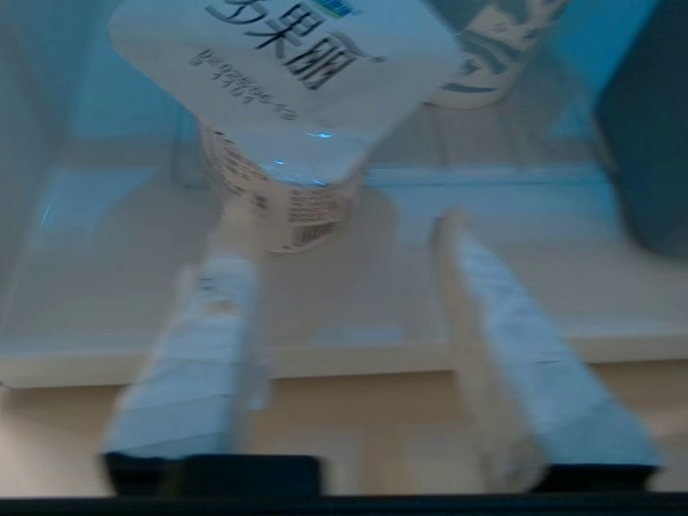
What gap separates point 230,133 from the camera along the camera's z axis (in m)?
0.100

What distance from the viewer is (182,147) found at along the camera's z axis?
16.0cm

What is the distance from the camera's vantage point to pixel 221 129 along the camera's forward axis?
3.92 inches

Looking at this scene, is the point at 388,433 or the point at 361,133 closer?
the point at 361,133

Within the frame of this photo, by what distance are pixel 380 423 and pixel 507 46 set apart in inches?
5.59

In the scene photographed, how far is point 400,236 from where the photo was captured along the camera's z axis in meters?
0.155

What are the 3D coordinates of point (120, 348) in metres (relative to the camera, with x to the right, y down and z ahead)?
(-0.065, 0.026, 0.131)

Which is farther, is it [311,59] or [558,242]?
[558,242]

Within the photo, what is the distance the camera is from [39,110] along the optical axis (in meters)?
0.139

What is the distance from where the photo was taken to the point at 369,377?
0.601 feet

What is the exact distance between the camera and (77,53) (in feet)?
0.517

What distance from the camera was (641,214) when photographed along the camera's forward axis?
6.12 inches

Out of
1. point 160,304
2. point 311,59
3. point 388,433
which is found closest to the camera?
point 311,59

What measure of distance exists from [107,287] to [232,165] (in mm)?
59

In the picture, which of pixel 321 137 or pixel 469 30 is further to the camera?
pixel 469 30

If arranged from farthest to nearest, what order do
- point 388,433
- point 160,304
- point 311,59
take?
point 388,433 > point 160,304 > point 311,59

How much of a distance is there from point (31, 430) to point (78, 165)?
98 millimetres

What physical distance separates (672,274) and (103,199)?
0.188 metres

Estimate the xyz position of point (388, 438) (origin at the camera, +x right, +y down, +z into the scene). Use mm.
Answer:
(16, 67, 174)

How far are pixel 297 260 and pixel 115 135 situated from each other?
0.079 metres

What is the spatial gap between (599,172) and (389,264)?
8.8cm

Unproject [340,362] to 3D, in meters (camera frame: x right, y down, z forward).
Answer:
(-0.002, 0.033, 0.149)

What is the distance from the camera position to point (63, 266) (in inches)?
5.35
